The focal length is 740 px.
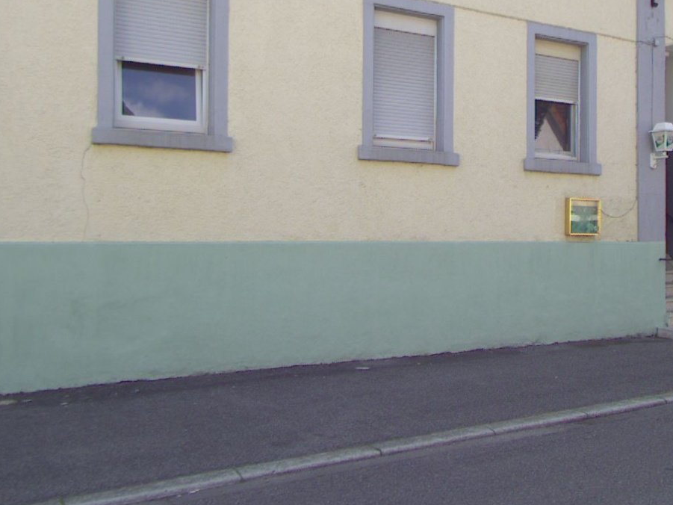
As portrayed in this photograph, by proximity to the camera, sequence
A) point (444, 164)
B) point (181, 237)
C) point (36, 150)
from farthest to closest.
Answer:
1. point (444, 164)
2. point (181, 237)
3. point (36, 150)

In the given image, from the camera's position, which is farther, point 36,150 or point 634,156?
point 634,156

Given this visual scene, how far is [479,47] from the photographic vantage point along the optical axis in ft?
28.3

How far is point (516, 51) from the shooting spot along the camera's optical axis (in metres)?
8.87

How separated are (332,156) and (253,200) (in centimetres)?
97

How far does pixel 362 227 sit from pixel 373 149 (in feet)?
2.73

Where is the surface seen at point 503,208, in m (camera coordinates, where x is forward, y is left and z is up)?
(8.82, -2.05, 0.52)

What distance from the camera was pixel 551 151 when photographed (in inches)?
370

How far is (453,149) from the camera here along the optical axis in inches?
334

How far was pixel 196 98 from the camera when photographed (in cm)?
741

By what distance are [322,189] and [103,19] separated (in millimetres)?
2595

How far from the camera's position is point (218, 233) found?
7.36 meters

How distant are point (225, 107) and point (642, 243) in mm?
6006

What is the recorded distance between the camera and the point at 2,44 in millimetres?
6508

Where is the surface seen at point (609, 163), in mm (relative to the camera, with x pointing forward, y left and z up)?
(9619, -3702, 1161)

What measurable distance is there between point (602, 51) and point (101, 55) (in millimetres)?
6363

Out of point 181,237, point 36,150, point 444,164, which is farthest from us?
point 444,164

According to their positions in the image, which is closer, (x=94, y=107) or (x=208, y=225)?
(x=94, y=107)

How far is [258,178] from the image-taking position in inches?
295

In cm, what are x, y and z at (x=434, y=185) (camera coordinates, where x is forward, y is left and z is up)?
(839, -114, 74)

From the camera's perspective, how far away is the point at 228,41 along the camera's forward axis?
7.33m

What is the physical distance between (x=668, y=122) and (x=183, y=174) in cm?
792

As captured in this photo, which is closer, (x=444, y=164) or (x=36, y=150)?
(x=36, y=150)
